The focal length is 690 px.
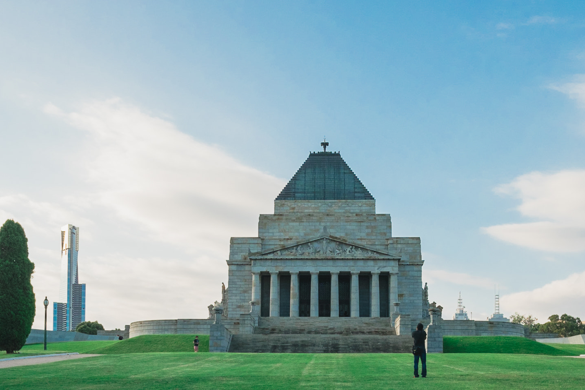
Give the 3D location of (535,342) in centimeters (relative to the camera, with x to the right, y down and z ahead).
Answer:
(1976, 1203, 5484)

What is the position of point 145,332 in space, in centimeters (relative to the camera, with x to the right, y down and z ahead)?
(-1456, 1372, 6935)

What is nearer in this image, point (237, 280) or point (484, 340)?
point (484, 340)

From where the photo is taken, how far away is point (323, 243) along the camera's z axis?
72.2 meters

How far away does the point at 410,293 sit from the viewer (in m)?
74.1

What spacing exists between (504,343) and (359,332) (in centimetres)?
1362

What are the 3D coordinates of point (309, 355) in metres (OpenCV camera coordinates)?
(0.93, 8.57, 36.76)

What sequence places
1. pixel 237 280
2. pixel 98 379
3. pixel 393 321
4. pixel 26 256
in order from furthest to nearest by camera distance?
pixel 237 280 > pixel 393 321 > pixel 26 256 > pixel 98 379

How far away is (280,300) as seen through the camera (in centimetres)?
7756

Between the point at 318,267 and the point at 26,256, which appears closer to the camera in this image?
the point at 26,256

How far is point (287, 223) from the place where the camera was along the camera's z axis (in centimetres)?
7893

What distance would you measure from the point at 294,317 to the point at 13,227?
2838cm

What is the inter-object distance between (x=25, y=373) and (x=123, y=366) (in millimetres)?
4020

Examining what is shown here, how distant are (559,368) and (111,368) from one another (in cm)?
1634

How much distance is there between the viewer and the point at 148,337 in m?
56.1

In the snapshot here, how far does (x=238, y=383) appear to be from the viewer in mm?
18600

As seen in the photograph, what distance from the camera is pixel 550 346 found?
55498 millimetres

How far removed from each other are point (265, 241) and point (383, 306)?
14.9 meters

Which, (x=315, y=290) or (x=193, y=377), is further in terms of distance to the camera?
(x=315, y=290)

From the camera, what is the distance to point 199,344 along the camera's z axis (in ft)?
162

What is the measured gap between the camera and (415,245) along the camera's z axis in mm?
75550

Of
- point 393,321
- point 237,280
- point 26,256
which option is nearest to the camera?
point 26,256

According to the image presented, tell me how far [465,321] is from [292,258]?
740 inches
